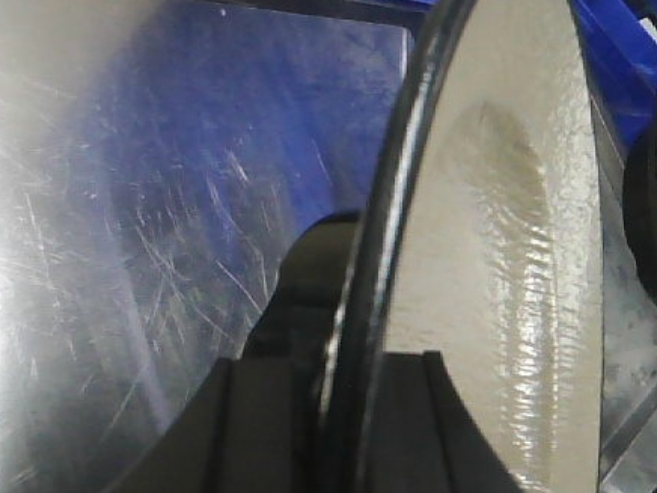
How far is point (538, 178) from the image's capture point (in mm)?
199

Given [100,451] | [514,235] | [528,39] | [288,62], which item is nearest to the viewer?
[528,39]

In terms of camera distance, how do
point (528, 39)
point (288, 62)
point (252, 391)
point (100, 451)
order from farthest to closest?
1. point (288, 62)
2. point (100, 451)
3. point (528, 39)
4. point (252, 391)

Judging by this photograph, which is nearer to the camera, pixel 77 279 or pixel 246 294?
pixel 77 279

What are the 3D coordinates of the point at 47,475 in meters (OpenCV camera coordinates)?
(-0.094, 0.077, 0.253)

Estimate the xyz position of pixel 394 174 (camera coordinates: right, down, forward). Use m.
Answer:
(0.009, -0.010, 0.097)

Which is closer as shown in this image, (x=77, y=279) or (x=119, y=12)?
(x=77, y=279)

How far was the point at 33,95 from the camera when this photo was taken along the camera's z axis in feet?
0.99

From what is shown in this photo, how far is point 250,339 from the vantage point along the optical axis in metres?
0.17

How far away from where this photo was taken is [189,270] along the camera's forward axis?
0.33 meters

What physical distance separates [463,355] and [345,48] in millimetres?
343

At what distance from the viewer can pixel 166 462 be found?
8.6cm

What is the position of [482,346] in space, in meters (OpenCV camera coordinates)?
(0.040, 0.025, 0.192)

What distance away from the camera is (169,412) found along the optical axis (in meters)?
0.30

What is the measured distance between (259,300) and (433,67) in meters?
0.26

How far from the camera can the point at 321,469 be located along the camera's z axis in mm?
86

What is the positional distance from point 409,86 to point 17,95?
23.8 centimetres

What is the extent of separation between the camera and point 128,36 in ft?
1.15

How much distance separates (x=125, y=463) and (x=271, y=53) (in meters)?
0.25

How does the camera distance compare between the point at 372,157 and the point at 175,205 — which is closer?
the point at 175,205

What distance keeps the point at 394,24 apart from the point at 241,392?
48.6 centimetres

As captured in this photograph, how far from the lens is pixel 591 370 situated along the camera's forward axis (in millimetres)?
229

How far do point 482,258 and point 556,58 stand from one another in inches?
2.12
